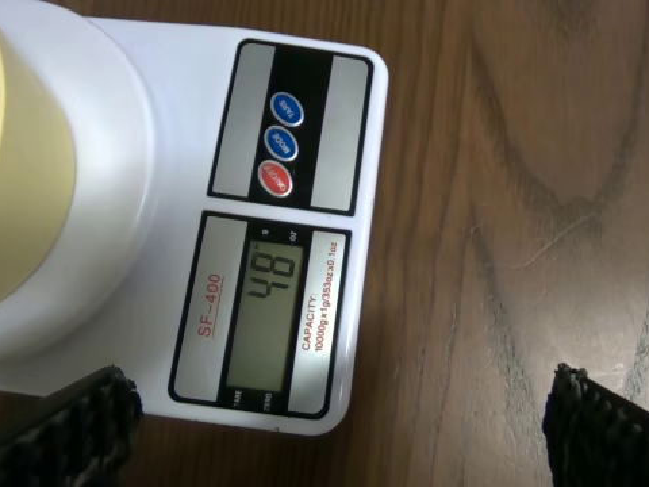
I need to know: is the surface at (x=459, y=440) over 90 mm from the camera? True or false?
Answer:
true
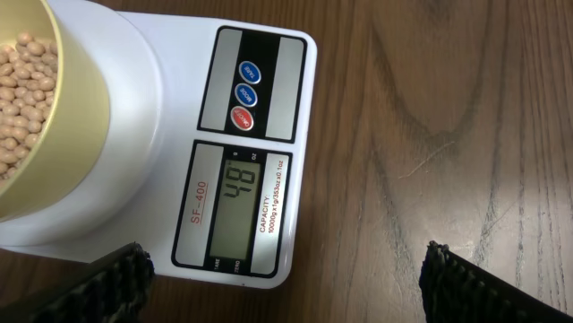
I need to know: is the surface at (x=295, y=159) over 340 mm from the camera? True or false?
Answer:
false
